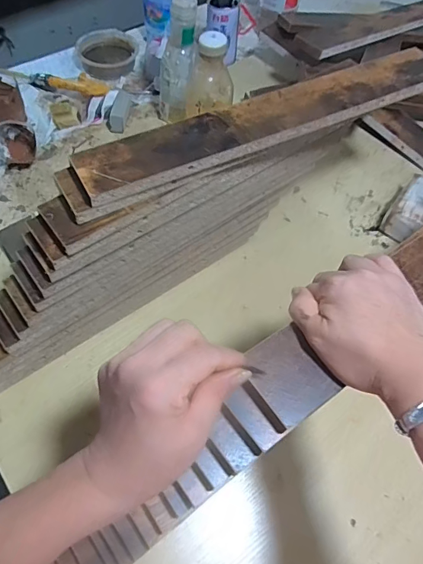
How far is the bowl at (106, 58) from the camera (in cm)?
89.7
